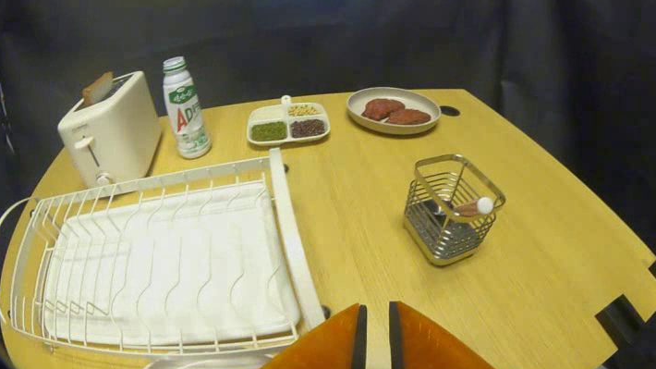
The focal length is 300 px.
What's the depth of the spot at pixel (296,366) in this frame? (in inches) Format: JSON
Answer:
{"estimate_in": 3.4}
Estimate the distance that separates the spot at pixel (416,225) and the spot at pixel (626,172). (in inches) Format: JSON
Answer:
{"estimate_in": 31.2}
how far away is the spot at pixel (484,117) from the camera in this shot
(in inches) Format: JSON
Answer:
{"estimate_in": 26.4}
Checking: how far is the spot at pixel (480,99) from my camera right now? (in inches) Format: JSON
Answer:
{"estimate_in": 38.7}
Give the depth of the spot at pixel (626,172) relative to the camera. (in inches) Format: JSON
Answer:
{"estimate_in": 22.0}
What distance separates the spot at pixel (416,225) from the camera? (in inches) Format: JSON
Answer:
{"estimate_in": 13.5}
